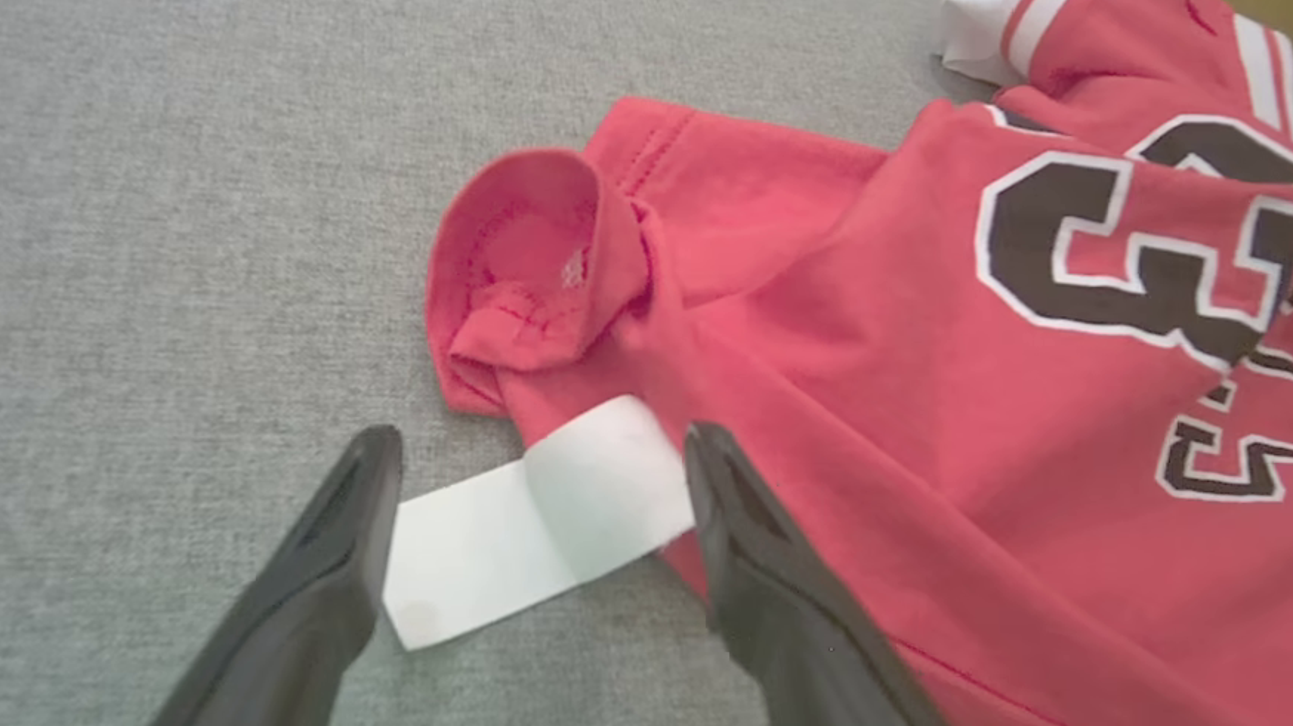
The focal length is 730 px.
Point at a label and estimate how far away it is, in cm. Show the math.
Location: (524, 519)
Opposite edges: (499, 466), (561, 594)
Apparent size = sqrt((561 - 499)**2 + (594 - 466)**2) = 142 px
True size ~ 2.6 cm
Distance = focal length * true size / apparent size = 730 * 2.6 / 142 = 13.4 cm
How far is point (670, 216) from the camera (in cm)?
17.7
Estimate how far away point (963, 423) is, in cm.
14.4
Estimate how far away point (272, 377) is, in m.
0.138
